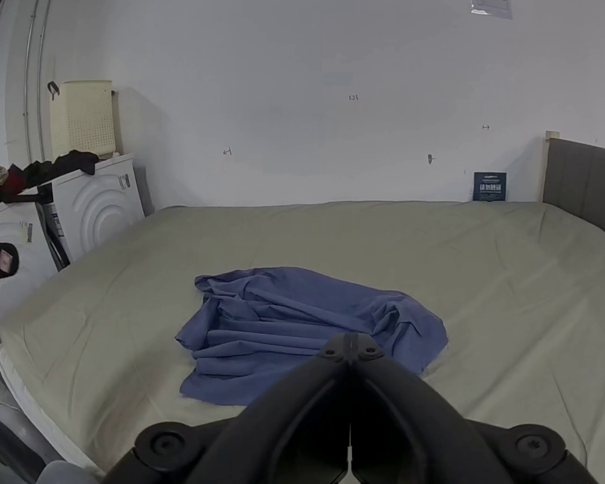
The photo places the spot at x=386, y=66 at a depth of 93.6 cm.
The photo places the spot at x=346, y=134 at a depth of 110.8 cm.
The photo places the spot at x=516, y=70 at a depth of 75.5 cm.
